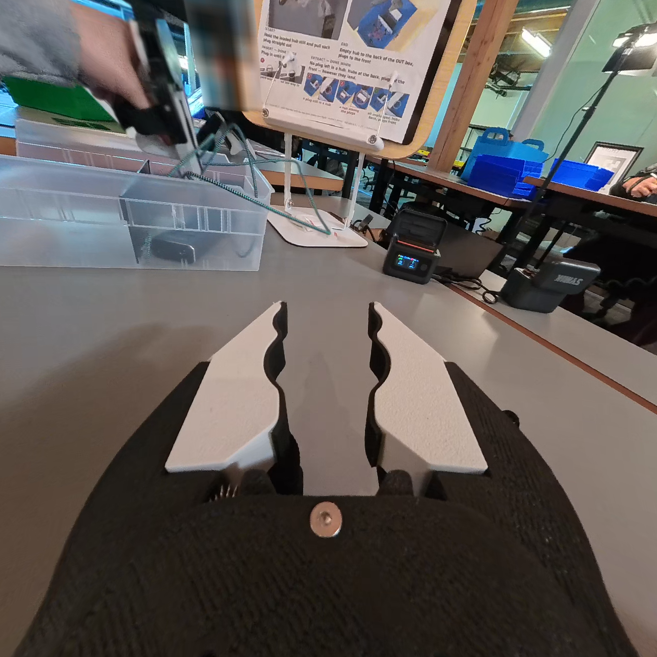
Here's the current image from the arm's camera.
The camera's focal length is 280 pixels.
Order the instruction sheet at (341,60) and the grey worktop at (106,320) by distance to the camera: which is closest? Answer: The grey worktop
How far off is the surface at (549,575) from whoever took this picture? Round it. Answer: About 2 in
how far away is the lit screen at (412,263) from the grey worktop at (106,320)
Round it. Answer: About 15 in
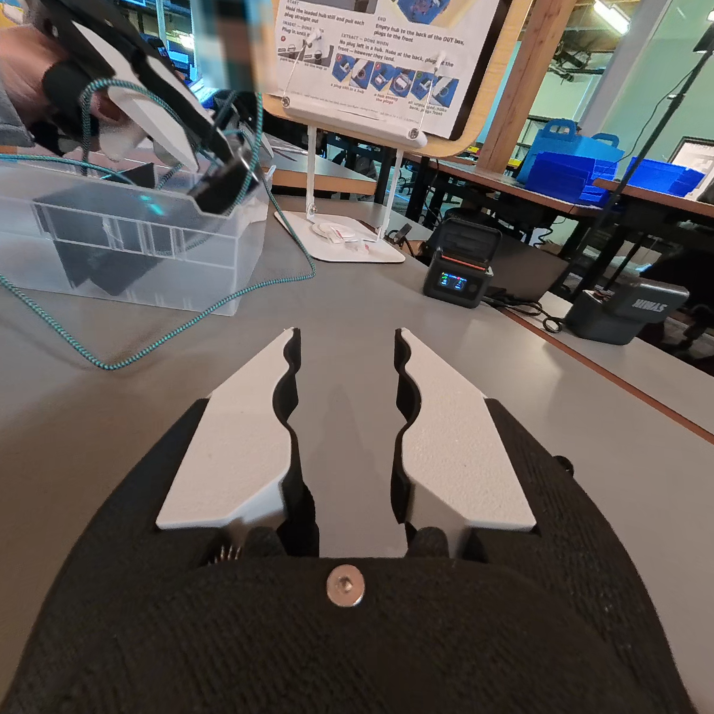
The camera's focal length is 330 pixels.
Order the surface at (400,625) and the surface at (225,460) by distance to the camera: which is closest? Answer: The surface at (400,625)
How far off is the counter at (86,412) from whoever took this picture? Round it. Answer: About 7 in
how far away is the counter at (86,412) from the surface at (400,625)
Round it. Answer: About 9 in
